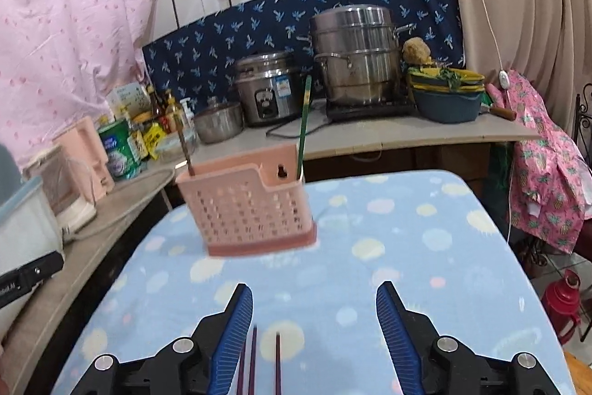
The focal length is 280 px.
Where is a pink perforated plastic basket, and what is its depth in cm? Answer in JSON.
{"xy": [247, 202], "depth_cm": 39.1}
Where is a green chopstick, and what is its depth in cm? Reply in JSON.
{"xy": [306, 101], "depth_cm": 36.7}
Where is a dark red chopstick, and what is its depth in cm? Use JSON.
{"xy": [252, 357], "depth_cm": 28.5}
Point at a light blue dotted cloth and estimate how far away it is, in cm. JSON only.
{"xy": [417, 229], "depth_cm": 41.1}
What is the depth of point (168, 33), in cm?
96.2
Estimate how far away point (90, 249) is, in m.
0.436
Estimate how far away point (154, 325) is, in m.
0.343
